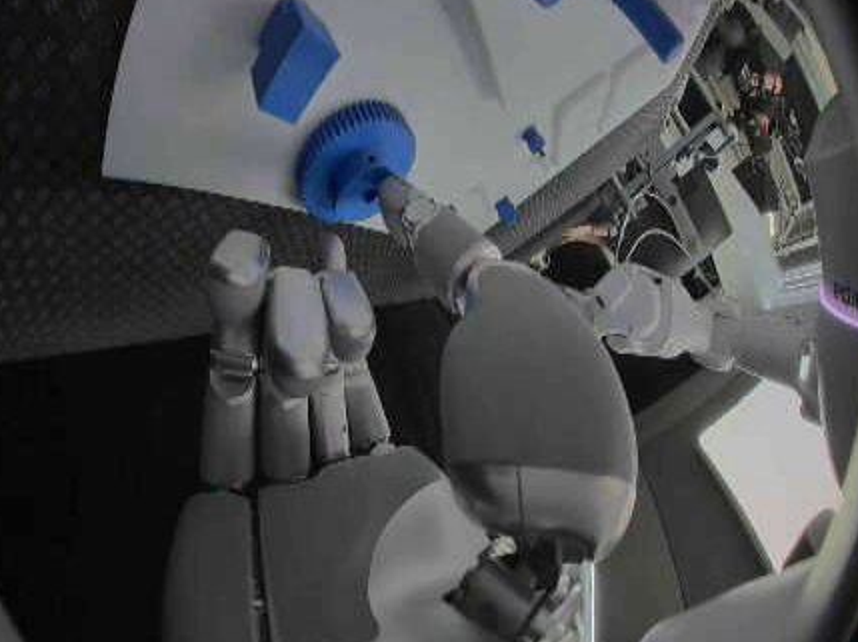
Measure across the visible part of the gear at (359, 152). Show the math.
Real size ≈ 5.5 cm
Edges: (312, 213), (395, 108)
Size in pixels = sqrt((395 - 312)^2 + (213 - 108)^2) = 134 px
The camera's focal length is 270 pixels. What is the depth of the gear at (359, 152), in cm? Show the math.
Depth = focal length * real size / size in pixels = 270 * 5.5 / 134 = 11.1 cm
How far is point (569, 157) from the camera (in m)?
0.27
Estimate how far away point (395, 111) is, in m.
0.11
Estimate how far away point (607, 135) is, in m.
0.28
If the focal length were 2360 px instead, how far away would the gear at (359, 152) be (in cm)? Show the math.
Depth = focal length * real size / size in pixels = 2360 * 5.5 / 134 = 96.9 cm
